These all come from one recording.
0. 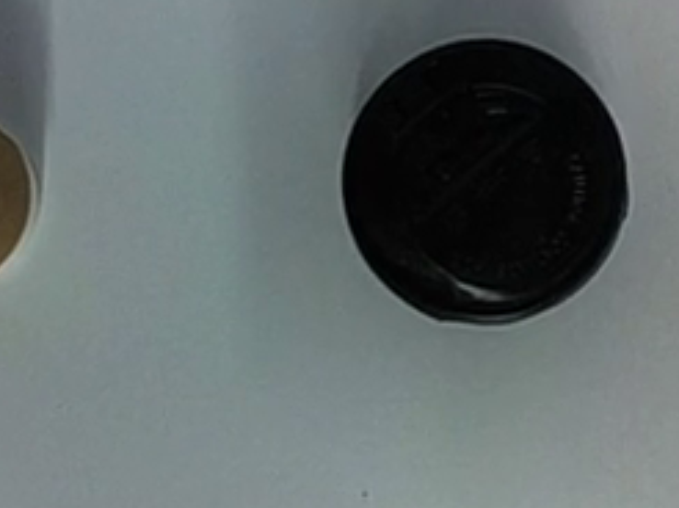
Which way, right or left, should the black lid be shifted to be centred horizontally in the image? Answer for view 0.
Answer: left
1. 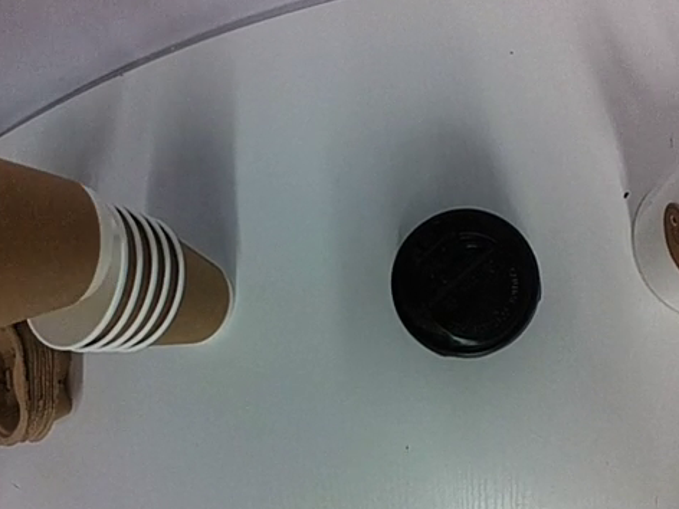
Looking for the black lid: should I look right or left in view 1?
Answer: right
